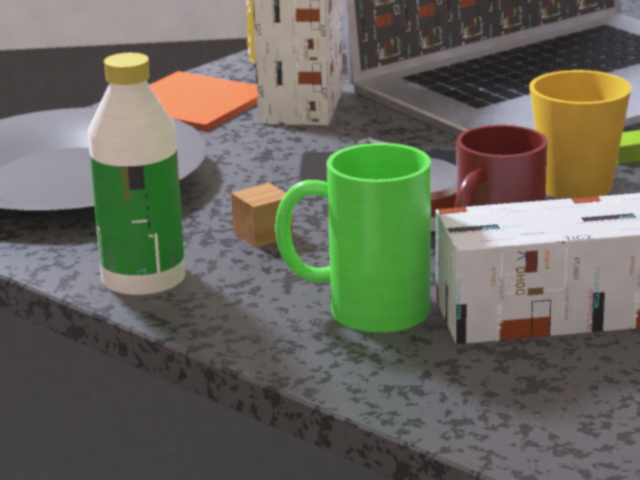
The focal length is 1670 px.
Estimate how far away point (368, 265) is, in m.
1.112
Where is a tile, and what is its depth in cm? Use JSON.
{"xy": [203, 99], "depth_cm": 155.3}
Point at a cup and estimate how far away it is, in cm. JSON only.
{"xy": [580, 129], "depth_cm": 129.4}
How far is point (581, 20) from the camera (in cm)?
171.9
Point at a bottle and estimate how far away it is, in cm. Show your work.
Location: (135, 183)
Opposite edges: (125, 53), (145, 293)
Size in the image = √((145 − 125)² + (293 − 53)²) = 241 px
Physical size ≈ 17.1 cm
Depth = focal length × physical size ÷ size in the image = 1670 × 17.1 ÷ 241 = 118.5 cm
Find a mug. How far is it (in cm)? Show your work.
Location: (371, 236)
Opposite edges: (353, 146), (353, 328)
Size in the image = 328 − 146 = 182 px
Physical size ≈ 12.4 cm
Depth = focal length × physical size ÷ size in the image = 1670 × 12.4 ÷ 182 = 113.8 cm
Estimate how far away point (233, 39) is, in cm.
430.5
